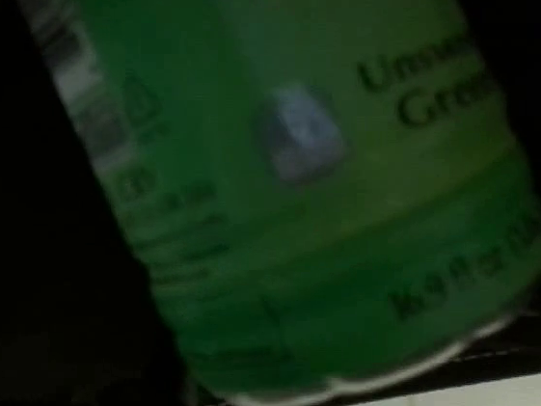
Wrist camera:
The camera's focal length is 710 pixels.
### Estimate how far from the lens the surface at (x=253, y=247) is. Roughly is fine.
101 millimetres

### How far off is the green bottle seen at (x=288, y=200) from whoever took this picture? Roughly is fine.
99 millimetres

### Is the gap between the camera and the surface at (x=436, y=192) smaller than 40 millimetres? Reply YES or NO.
NO

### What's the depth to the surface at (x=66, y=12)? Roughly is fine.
105 millimetres

